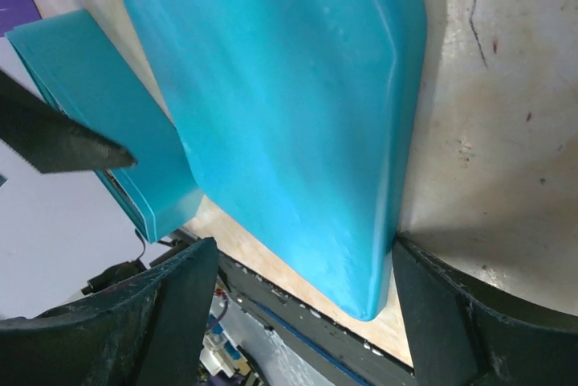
If the gripper were to line up with the teal box at (x=89, y=84), would it shift left or right? Answer: left
How far forward, along the gripper's axis, is the teal box at (x=89, y=84) from the tips of the jaws? (Unit: centimetres) Answer: ~15.2cm
